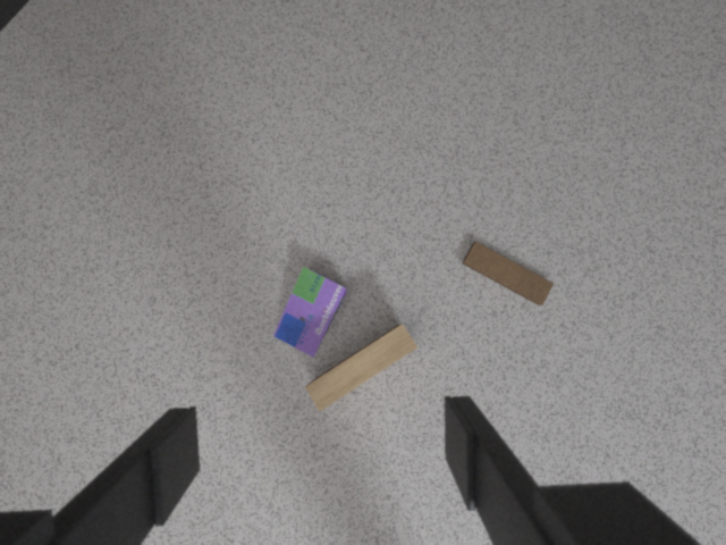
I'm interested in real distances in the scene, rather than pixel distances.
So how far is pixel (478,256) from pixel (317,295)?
0.183 m

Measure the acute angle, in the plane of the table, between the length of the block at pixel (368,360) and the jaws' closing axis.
30 degrees

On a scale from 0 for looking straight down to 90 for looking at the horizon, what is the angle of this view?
8 degrees

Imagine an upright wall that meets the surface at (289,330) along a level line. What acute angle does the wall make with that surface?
69 degrees

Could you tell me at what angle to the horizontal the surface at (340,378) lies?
0 degrees

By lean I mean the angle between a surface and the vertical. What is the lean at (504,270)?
90 degrees

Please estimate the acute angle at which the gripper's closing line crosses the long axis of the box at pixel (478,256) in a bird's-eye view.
32 degrees

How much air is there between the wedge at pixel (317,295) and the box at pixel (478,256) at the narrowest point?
0.133 m

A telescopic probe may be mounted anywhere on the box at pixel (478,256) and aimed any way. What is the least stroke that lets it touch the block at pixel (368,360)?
0.100 m

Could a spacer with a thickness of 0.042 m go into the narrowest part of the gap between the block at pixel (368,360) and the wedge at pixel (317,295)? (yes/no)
no

